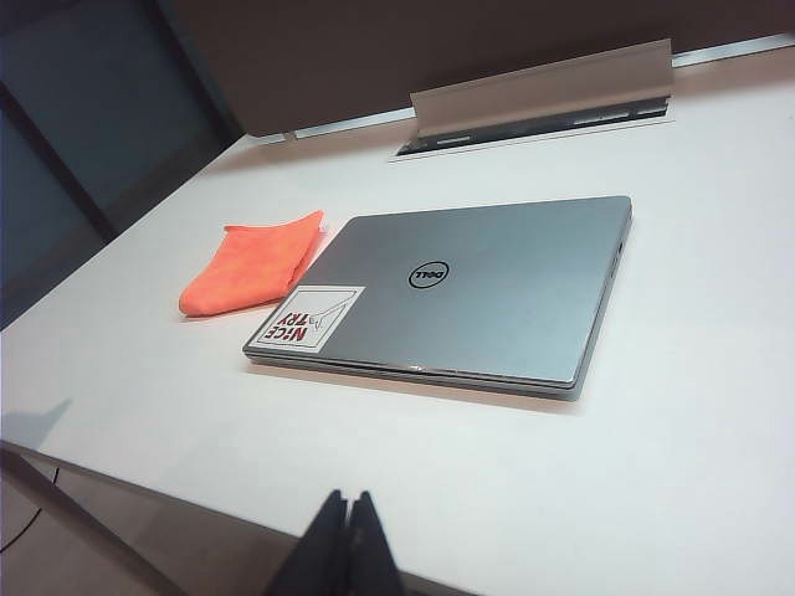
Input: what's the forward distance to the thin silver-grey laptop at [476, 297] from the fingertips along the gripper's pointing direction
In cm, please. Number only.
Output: 35.0
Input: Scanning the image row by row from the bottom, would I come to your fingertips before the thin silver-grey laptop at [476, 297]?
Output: yes
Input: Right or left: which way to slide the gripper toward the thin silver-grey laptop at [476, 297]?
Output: right
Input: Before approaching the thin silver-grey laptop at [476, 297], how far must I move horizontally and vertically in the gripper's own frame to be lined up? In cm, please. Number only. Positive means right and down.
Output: (6.3, 17.2)
